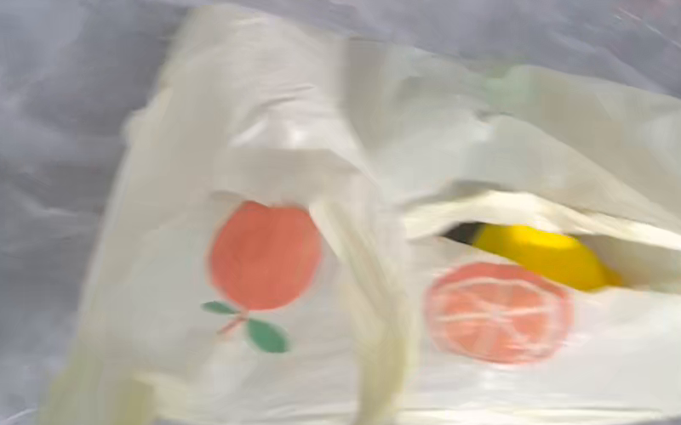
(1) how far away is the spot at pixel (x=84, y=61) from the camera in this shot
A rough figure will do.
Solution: 38 cm
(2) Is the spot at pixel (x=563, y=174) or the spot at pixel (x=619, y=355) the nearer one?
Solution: the spot at pixel (x=619, y=355)
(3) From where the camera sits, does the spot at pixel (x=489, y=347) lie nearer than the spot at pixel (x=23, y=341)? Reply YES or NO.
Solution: YES
